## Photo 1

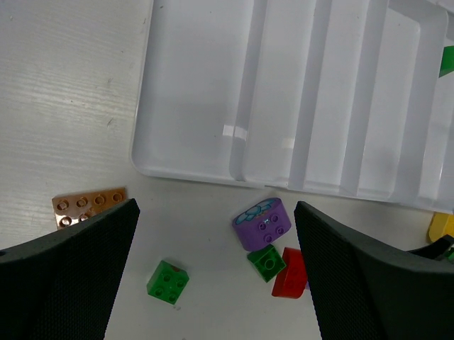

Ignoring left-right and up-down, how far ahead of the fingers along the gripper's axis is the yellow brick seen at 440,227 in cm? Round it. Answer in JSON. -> {"result_cm": 13}
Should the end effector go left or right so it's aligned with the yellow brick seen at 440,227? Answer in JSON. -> {"result": "right"}
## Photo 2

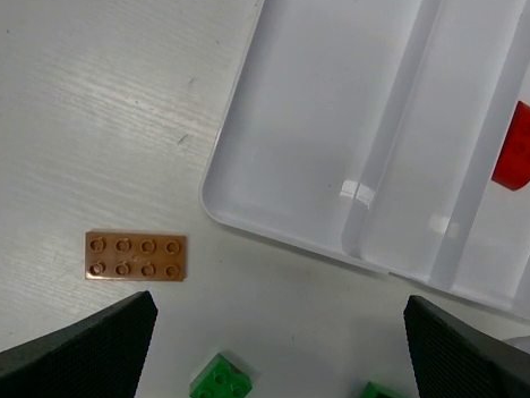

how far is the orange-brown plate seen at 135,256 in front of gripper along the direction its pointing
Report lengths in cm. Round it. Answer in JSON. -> {"result_cm": 10}
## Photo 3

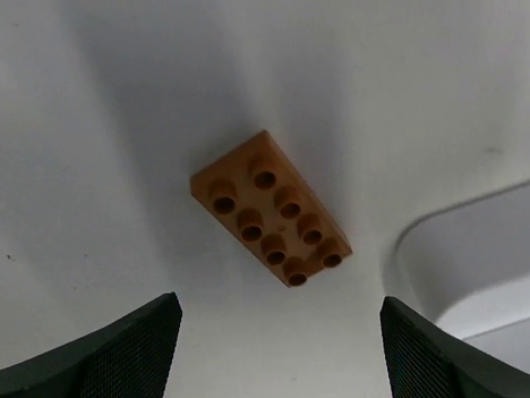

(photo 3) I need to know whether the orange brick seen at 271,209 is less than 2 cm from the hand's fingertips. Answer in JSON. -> {"result": false}
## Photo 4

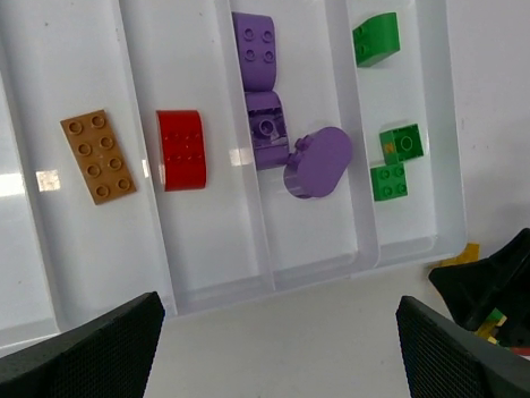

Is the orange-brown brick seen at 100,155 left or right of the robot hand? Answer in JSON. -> {"result": "left"}
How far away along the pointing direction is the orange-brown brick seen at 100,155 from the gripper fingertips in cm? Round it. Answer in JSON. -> {"result_cm": 17}
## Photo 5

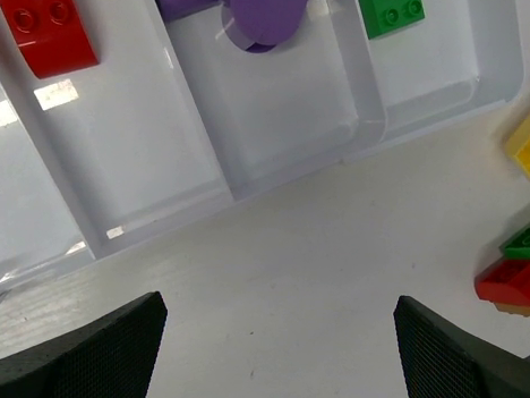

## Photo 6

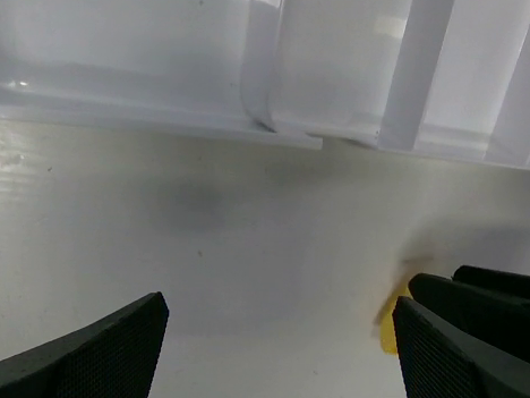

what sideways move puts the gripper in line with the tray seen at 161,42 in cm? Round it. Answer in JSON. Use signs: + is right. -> {"right_cm": -5}
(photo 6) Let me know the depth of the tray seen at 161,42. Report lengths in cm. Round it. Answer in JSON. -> {"result_cm": 18}
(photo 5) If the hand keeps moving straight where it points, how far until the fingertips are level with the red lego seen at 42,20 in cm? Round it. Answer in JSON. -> {"result_cm": 13}
